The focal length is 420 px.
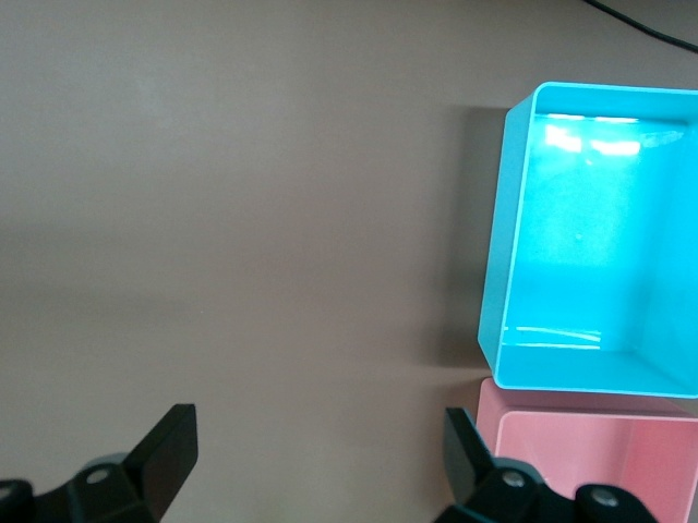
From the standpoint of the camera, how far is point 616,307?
54.3cm

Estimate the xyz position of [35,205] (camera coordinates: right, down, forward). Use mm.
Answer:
(-391, -72, 516)

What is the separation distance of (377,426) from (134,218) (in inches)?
16.49

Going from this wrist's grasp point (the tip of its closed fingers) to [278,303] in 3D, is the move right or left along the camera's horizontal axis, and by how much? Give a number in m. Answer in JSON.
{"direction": "left", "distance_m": 0.083}

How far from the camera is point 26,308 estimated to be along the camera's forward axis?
544mm

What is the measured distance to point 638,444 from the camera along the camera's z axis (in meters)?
0.569

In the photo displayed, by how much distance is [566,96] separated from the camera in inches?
16.94

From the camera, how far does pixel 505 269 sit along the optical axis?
0.453 m

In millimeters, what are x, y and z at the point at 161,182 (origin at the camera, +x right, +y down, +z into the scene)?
(-231, -98, 511)

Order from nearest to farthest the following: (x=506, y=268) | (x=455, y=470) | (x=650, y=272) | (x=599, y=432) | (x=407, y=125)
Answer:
(x=455, y=470) → (x=506, y=268) → (x=407, y=125) → (x=650, y=272) → (x=599, y=432)

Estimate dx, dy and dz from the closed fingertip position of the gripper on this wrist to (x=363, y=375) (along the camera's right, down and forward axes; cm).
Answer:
(2.7, 9.0, 40.0)

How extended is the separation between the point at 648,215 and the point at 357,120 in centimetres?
37.8

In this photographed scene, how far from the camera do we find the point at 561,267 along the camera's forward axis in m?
0.533

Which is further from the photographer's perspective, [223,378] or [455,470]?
[223,378]

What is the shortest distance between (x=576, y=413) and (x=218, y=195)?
485mm

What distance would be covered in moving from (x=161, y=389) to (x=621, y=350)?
0.617 m

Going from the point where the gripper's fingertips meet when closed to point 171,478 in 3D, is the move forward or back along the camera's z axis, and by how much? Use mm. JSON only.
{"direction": "back", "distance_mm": 35}

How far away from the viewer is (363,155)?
50.5 cm

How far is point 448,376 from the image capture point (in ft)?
1.852

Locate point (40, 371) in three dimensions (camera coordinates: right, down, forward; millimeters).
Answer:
(-418, 145, 562)

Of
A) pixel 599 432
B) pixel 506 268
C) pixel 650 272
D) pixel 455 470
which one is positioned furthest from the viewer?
pixel 599 432

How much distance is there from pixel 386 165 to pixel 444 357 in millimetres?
262

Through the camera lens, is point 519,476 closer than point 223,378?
Yes

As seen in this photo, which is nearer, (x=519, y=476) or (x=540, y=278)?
(x=519, y=476)

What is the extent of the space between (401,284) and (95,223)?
1.282ft

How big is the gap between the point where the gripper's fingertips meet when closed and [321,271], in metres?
0.375

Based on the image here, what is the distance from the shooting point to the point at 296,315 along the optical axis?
54.7 cm
